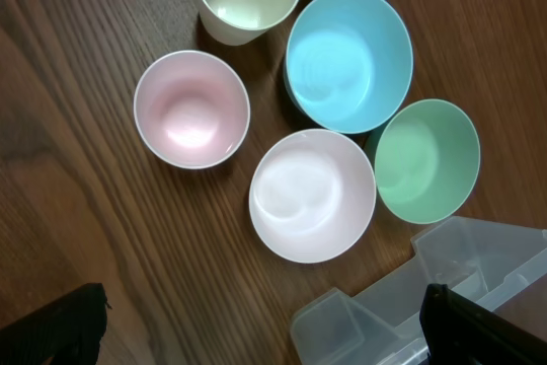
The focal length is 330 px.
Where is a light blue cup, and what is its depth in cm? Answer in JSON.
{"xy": [349, 60], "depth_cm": 32.4}
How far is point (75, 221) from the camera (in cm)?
28.7
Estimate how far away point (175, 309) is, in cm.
32.0
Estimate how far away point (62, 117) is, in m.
0.273
